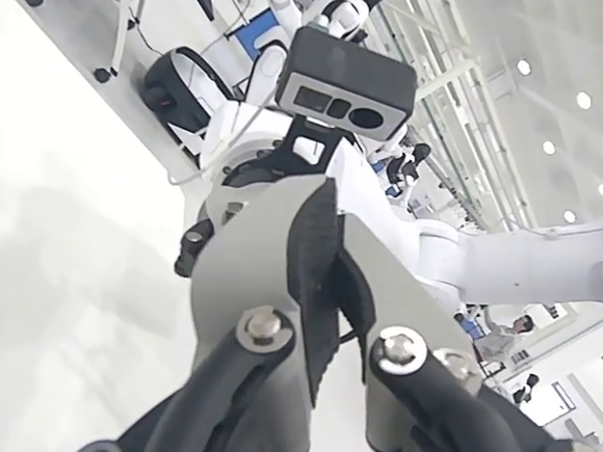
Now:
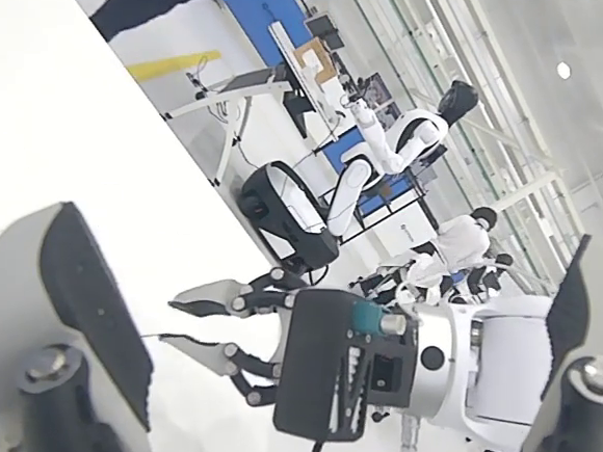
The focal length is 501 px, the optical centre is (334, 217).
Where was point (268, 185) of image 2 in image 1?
[174, 74]
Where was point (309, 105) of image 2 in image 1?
out of view
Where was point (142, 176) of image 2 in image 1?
out of view
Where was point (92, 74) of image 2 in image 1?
out of view
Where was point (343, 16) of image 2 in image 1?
out of view
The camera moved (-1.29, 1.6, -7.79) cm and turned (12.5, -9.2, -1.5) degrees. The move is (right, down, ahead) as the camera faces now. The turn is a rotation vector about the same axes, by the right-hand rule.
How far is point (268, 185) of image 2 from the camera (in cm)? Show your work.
In image 1: (174, 74)
Lens distortion: small
Without the rotation = (174, 74) rotated by (-12.5, 9.2, 1.5) degrees = (266, 187)
Shift in x = 266 - 268 = -2 px, too small to triangulate
Depth ≈ 271.7 cm
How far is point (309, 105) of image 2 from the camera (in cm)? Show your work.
In image 1: out of view, so can't triangulate
Depth ≈ 247.1 cm
